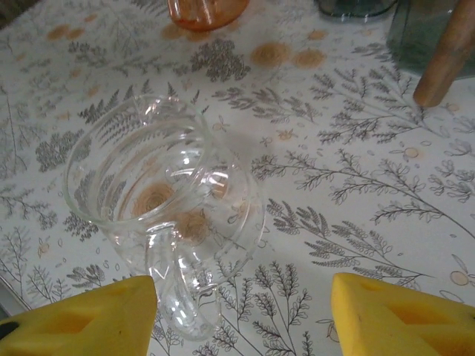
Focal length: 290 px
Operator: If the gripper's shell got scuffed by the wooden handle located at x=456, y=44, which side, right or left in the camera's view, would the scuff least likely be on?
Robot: Left
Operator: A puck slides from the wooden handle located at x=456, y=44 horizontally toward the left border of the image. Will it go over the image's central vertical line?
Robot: Yes
